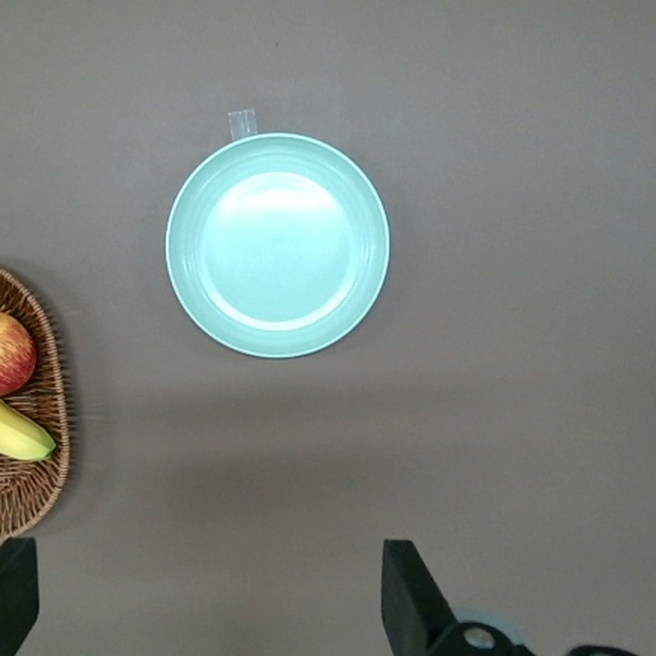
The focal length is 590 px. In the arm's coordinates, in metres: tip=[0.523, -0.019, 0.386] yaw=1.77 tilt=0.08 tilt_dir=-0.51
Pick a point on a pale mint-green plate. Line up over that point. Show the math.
Pale mint-green plate: pixel (276, 226)
Spot straight below the gripper: (259, 337)
Error right in the picture: about 0.016 m
Error up in the picture: about 0.100 m
Picture right, in the arm's axes = (cos(yaw), sin(yaw)) = (cos(1.77), sin(1.77)) = (-0.198, 0.980)
Picture up, in the arm's axes = (-sin(yaw), cos(yaw)) = (-0.980, -0.198)
Move = error right * picture right + error up * picture up = 0.016 * (-0.198, 0.980) + 0.100 * (-0.980, -0.198) = (-0.101, -0.004) m
Target = tip + move = (0.523, -0.019) + (-0.101, -0.004) = (0.422, -0.023) m
Distance to move = sqrt((-0.101)^2 + (-0.004)^2) = 0.101 m
Already lined up (within 0.02 m)? 0.101 >= 0.02, so no
